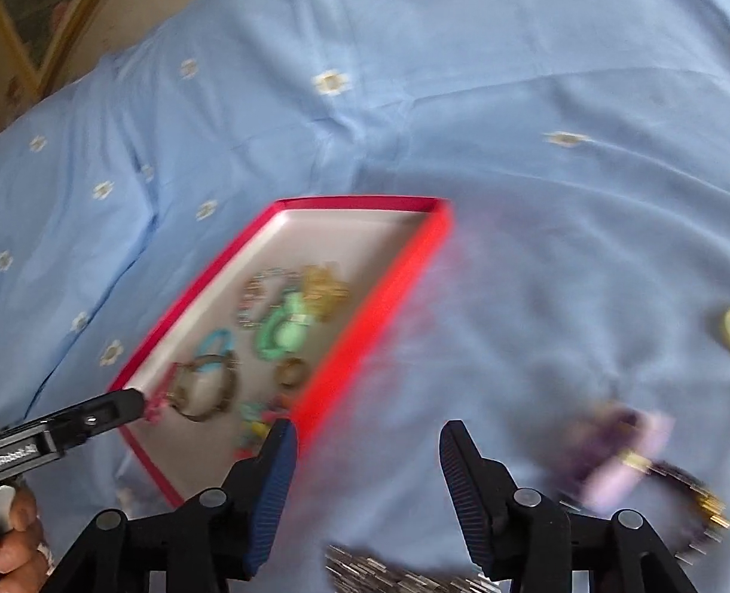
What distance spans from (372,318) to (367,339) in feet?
0.045

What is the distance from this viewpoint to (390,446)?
173mm

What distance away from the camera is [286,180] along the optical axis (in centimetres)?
52.8

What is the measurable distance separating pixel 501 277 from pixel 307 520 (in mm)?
187

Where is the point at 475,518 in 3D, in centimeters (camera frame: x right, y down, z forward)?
(2.6, 5.2, 7.2)

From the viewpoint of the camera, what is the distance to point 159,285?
0.510m

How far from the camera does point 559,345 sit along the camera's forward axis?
0.175 meters

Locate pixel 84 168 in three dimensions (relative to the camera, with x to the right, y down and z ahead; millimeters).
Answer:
(-680, -334, 666)

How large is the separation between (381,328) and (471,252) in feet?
0.295

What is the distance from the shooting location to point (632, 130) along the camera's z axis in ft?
0.884

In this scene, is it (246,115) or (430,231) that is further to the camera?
(246,115)

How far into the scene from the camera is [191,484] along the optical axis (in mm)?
201

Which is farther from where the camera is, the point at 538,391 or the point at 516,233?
the point at 516,233

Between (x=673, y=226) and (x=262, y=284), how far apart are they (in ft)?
1.121

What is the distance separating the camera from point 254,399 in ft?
0.769

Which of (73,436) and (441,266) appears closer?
(73,436)

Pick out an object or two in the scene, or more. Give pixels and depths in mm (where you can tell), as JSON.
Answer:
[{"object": "purple bracelet", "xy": [626, 449]}, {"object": "tray", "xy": [370, 311], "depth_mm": 222}, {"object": "silver watch band", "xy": [411, 591]}]

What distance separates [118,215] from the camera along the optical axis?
68.9 centimetres
